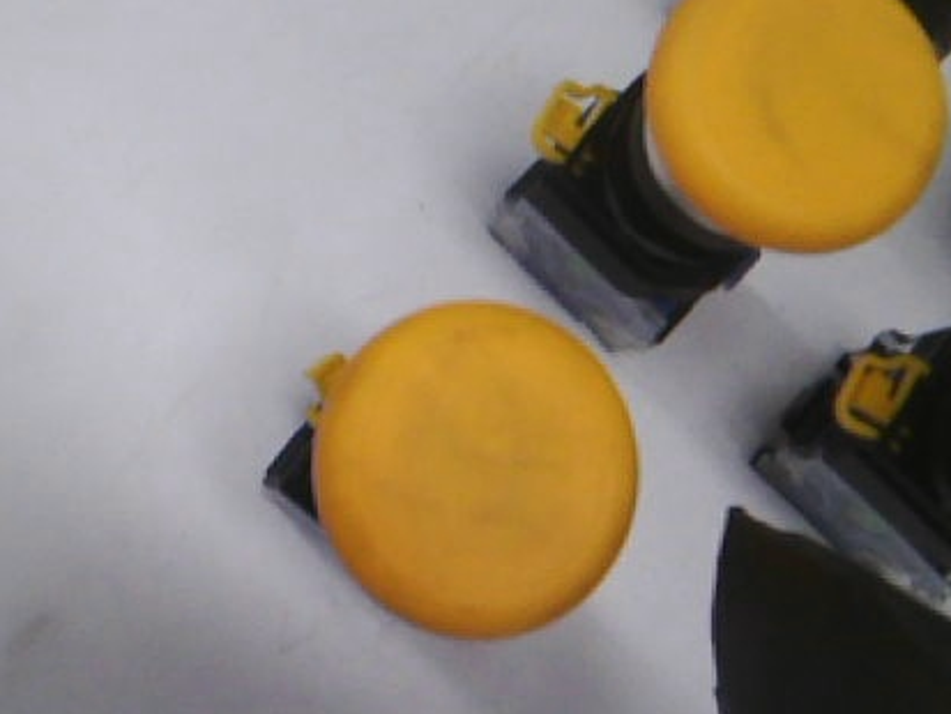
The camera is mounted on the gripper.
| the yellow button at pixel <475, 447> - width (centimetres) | 4 |
